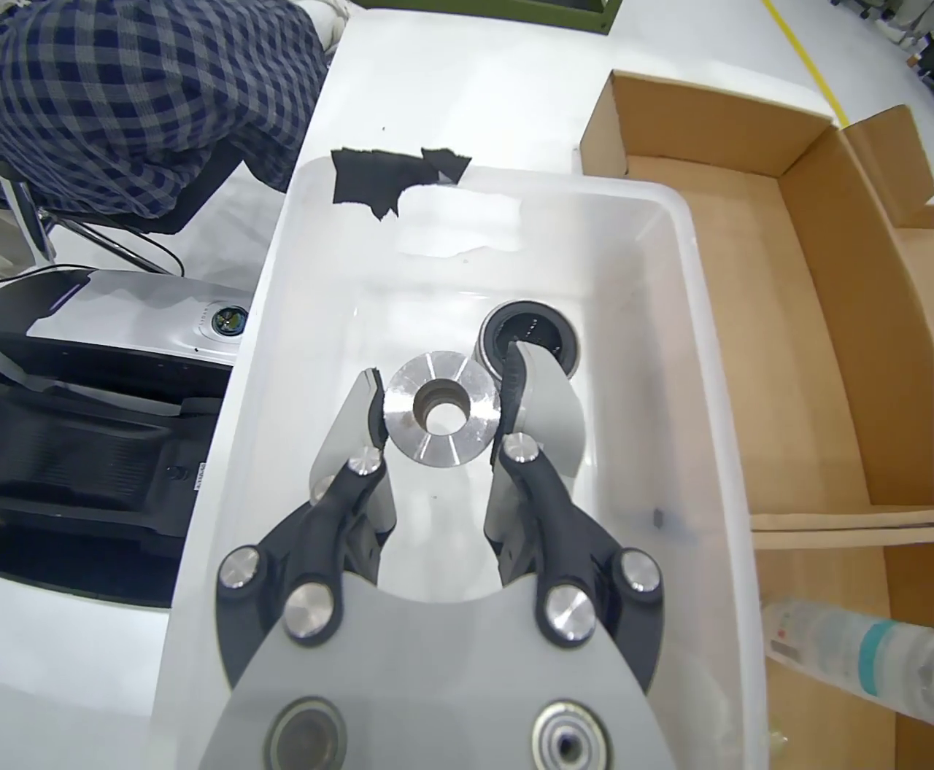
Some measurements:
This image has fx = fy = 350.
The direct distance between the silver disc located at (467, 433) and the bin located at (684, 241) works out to 14.7 centimeters.
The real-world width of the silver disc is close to 3.6 centimeters.
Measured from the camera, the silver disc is 10.9 centimeters away.
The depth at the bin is 16.4 centimeters.
